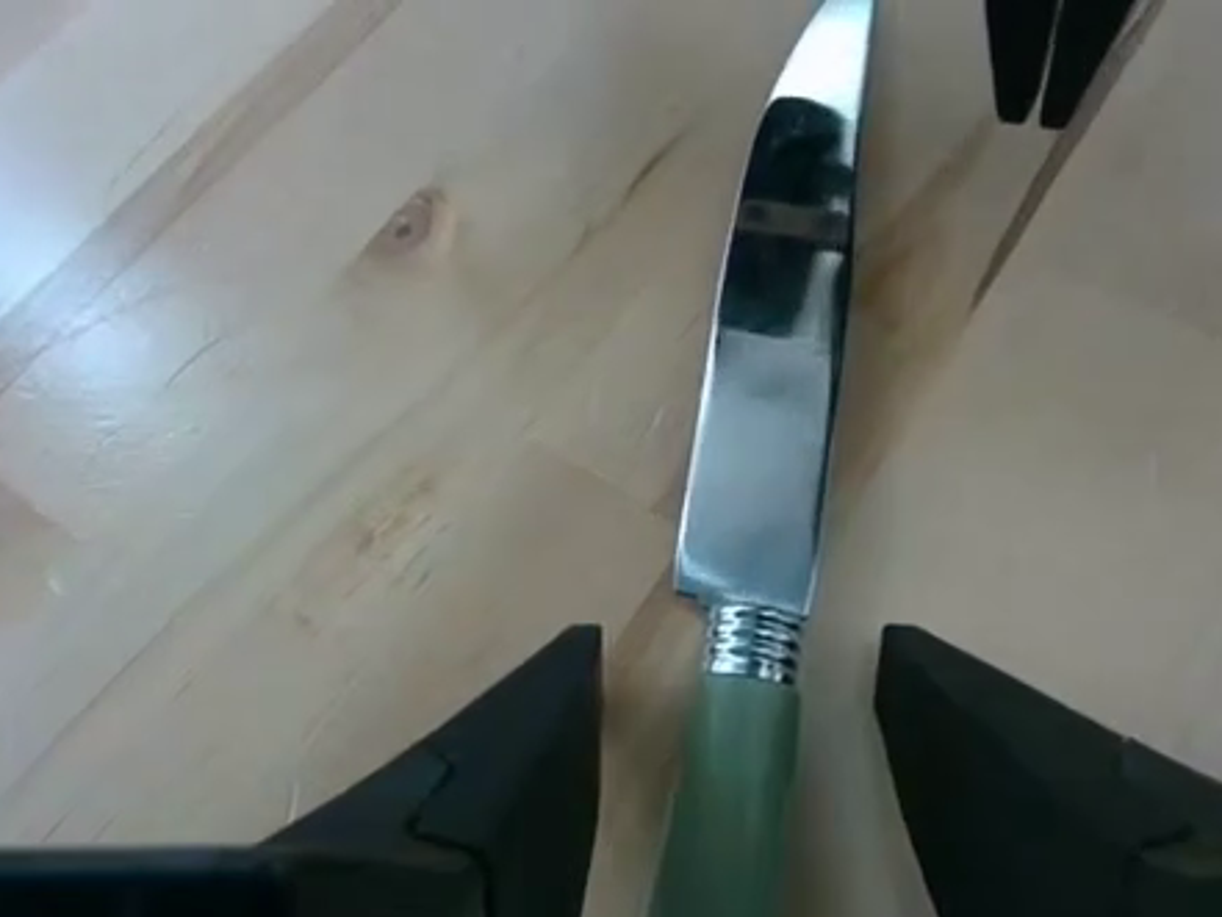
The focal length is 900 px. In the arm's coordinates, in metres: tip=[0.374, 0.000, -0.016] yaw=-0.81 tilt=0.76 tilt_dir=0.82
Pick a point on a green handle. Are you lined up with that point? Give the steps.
Green handle: pixel (741, 790)
Where the gripper would land if it went straight down: (747, 663)
Gap right in the image ≈ -0.002 m
Gap up in the image ≈ -0.016 m
Image right, in the arm's axes = (cos(yaw), sin(yaw)) = (cos(-0.81), sin(-0.81)) = (0.689, -0.724)
Image up, in the arm's axes = (-sin(yaw), cos(yaw)) = (0.724, 0.689)
Move = gap right · image right + gap up · image up = -0.002 · (0.689, -0.724) + (-0.016) · (0.724, 0.689) = (-0.013, -0.010) m
Target = tip + move = (0.374, 0.000) + (-0.013, -0.010) = (0.361, -0.010) m
Length of the move = √((-0.013)² + (-0.010)²) = 0.016 m
Lined up (within 0.02 m)? 0.016 < 0.02, so yes
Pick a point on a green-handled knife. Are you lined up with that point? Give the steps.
Green-handled knife: pixel (755, 555)
Where the gripper would land if it went straight down: (747, 663)
Gap right in the image ≈ 0.000 m
Gap up in the image ≈ 0.012 m
Image right, in the arm's axes = (cos(yaw), sin(yaw)) = (cos(-0.81), sin(-0.81)) = (0.689, -0.724)
Image up, in the arm's axes = (-sin(yaw), cos(yaw)) = (0.724, 0.689)
Move = gap right · image right + gap up · image up = 0.000 · (0.689, -0.724) + 0.012 · (0.724, 0.689) = (0.009, 0.008) m
Target = tip + move = (0.374, 0.000) + (0.009, 0.008) = (0.383, 0.008) m
Length of the move = √(0.009² + 0.008²) = 0.012 m
Lined up (within 0.02 m)? 0.012 < 0.02, so yes
